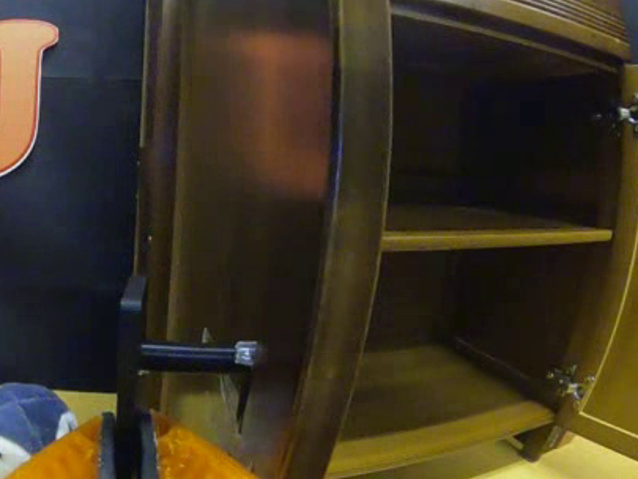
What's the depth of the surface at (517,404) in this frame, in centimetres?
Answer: ~64.5 cm
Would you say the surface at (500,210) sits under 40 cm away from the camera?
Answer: no
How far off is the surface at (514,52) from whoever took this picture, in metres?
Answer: ~0.485 m
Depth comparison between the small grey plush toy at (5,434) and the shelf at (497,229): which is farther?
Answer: the shelf
